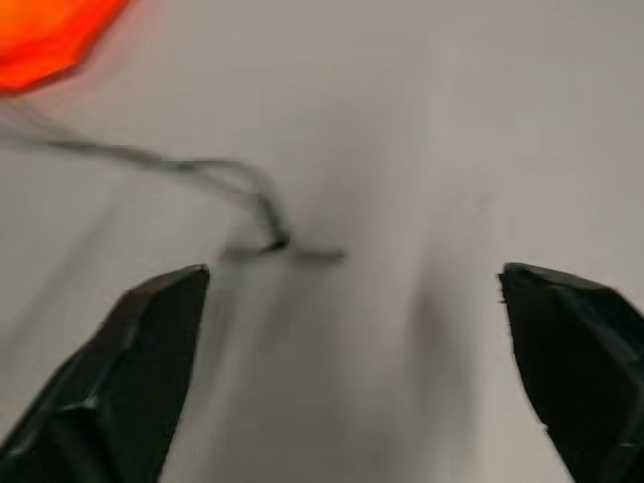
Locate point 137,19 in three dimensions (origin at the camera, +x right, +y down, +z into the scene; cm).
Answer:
(-11.6, -14.3, 25.4)

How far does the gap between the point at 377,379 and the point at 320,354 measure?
0.069 feet

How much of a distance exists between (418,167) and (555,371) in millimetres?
129

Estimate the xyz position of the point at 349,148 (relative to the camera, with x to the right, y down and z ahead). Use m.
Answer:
(0.016, -0.045, 0.193)

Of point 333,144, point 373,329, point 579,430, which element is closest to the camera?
point 579,430

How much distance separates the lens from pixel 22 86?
21.8cm

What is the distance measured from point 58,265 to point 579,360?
16.5cm

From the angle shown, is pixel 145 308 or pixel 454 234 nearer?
pixel 145 308

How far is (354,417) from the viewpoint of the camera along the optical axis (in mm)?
125

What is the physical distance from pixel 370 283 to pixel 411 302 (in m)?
0.017

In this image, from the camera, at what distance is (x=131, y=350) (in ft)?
0.208

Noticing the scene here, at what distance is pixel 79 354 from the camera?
0.206 ft

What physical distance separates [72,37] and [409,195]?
22.7cm

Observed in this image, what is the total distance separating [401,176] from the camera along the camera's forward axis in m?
0.184

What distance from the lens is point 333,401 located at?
12.7 centimetres

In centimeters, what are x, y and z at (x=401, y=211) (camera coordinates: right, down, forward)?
(3.7, -1.3, 17.3)

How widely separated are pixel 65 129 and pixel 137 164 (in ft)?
0.162

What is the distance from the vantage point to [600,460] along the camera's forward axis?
6.3 centimetres

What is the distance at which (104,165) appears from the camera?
181 millimetres

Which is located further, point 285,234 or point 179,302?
point 285,234

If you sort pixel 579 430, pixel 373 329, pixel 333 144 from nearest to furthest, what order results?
pixel 579 430 → pixel 373 329 → pixel 333 144

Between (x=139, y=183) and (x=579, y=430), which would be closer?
(x=579, y=430)

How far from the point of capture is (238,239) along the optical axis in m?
0.160
